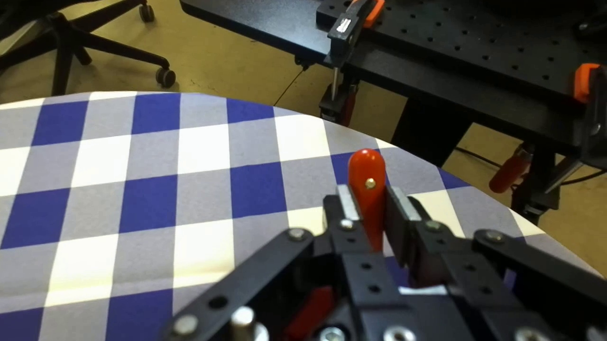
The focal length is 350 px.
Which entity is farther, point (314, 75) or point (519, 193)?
point (314, 75)

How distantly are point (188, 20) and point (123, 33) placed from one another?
27.6 cm

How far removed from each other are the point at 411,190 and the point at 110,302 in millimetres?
222

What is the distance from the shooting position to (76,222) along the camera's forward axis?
0.25 meters

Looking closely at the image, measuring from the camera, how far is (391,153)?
283mm

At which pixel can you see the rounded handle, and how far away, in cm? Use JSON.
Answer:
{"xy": [367, 165], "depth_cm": 16.5}

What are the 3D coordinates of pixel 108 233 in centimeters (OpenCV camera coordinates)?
(-13.8, 4.5, 24.8)

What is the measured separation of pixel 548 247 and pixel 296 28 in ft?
0.95

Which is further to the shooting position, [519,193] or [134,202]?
[519,193]

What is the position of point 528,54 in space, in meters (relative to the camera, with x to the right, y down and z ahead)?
(0.203, -0.105, 0.314)

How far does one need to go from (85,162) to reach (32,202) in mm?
46

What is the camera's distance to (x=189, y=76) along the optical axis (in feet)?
4.38

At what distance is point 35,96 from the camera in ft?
4.14

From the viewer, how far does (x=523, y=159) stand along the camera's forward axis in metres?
0.38

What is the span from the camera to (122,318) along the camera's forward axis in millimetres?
219

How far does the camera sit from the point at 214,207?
258 millimetres

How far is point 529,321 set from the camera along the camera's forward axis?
0.08 metres
